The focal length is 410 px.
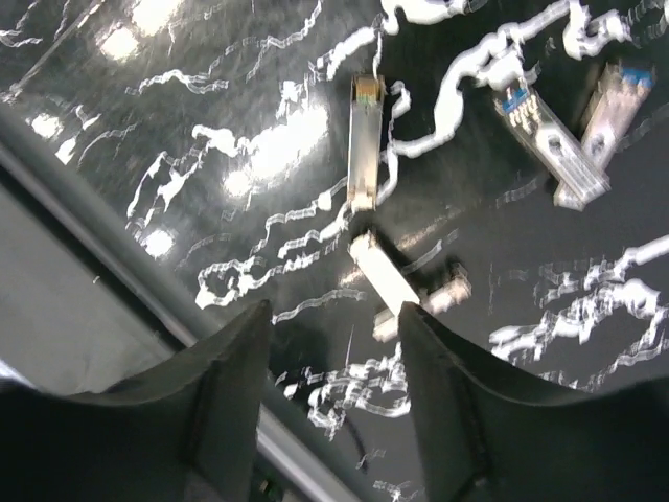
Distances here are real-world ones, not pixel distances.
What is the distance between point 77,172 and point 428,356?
209 millimetres

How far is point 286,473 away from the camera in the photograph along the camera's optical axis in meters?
0.31

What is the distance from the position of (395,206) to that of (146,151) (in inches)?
5.02

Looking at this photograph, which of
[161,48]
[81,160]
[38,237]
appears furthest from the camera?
[38,237]

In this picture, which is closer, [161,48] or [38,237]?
[161,48]

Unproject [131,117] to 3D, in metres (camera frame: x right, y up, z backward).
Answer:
(-0.101, 0.067, -0.197)

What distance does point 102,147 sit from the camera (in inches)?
8.12

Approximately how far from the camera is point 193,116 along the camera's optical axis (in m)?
0.19

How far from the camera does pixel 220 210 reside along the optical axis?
0.21 m

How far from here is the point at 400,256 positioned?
21.5 cm

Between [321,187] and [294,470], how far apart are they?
22.4 centimetres

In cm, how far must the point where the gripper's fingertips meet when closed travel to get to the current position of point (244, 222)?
9.0

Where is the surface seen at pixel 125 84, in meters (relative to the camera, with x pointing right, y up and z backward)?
(-0.100, 0.080, -0.190)

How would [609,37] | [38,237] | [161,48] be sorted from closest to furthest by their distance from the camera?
[609,37], [161,48], [38,237]

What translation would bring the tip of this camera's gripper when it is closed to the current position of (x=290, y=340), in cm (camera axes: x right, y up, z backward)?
(-2.8, -3.3, -10.2)

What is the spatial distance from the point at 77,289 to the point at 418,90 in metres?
0.23

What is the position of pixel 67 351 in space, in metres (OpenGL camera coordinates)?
(-0.185, -0.066, -0.277)

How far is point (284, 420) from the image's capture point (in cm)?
28.8

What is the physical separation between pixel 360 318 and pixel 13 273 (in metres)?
0.21

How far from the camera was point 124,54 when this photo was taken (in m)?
0.18

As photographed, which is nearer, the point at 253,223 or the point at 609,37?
the point at 609,37

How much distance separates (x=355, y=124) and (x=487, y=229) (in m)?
0.08

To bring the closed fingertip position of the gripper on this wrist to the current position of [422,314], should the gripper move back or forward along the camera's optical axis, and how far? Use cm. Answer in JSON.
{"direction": "back", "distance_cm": 2.3}

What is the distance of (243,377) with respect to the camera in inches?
4.09

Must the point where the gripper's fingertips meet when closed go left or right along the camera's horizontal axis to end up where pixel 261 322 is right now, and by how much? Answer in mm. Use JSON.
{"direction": "left", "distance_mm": 23}

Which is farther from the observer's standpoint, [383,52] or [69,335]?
[69,335]

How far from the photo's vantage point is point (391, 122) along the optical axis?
0.18m
